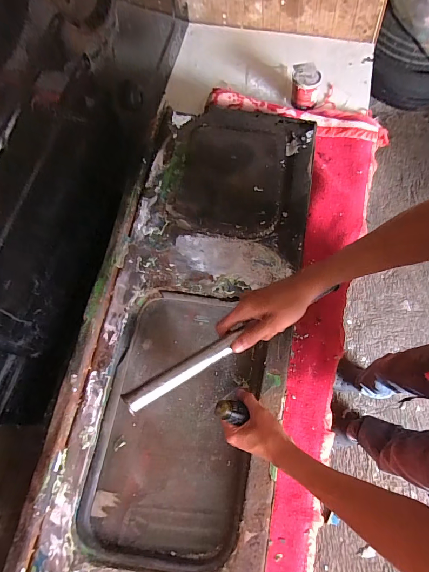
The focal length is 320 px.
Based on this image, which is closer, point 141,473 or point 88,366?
point 141,473

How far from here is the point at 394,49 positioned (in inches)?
57.44

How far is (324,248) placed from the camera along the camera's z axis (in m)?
0.718

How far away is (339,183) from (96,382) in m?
0.673

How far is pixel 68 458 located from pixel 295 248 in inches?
21.84

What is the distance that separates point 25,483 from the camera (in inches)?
24.47

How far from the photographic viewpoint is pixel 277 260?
0.648 meters

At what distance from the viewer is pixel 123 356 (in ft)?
2.022

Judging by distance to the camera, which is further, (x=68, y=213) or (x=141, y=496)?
(x=68, y=213)

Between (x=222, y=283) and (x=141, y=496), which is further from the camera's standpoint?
(x=222, y=283)

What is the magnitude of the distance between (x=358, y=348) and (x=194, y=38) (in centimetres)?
118.2

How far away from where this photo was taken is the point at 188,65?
1.005 metres

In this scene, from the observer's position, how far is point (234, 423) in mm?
450

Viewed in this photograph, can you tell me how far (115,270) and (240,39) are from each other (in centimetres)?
83.0

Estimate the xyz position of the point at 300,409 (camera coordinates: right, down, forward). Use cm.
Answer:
(16.9, 24.4, 59.0)

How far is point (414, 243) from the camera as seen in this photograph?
0.387m

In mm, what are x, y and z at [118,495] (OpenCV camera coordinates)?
(-157, 353, 534)

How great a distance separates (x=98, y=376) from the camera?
0.600 m

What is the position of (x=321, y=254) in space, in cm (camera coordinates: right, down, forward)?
(24.4, -6.7, 71.2)

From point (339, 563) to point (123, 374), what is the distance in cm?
105.5

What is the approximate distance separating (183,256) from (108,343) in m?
0.219

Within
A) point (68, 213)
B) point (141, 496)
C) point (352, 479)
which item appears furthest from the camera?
point (68, 213)

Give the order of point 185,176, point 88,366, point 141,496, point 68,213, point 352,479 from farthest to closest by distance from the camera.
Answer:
point 185,176 > point 68,213 > point 88,366 > point 141,496 > point 352,479
